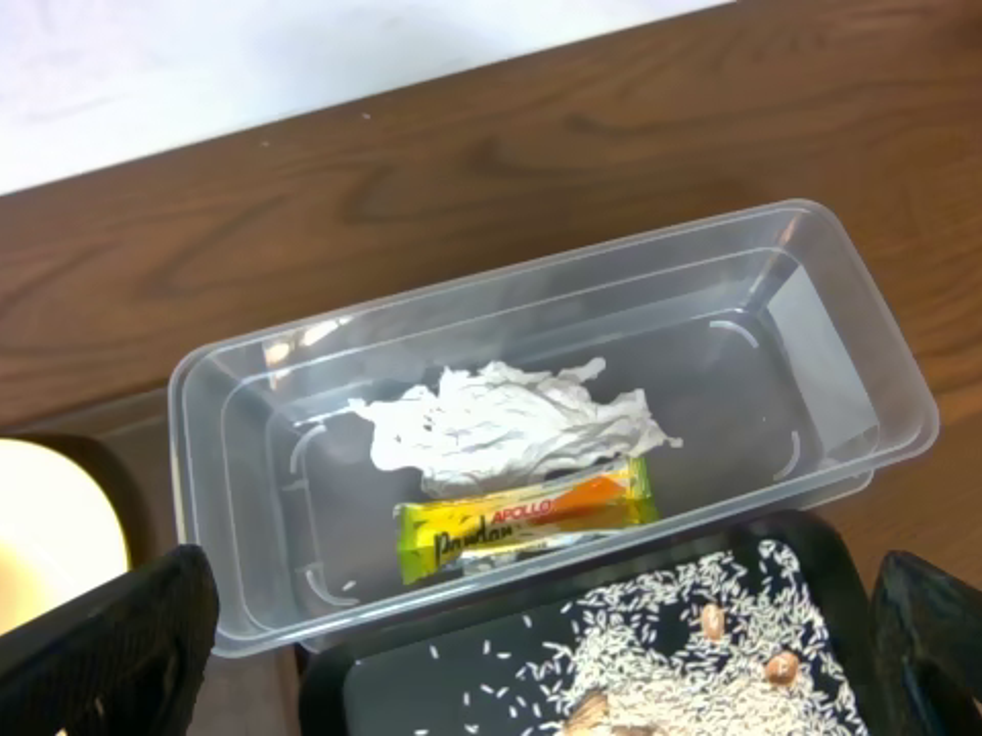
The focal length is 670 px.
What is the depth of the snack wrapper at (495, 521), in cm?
35.0
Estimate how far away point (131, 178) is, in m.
0.456
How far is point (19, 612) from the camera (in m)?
0.348
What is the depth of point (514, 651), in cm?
34.4
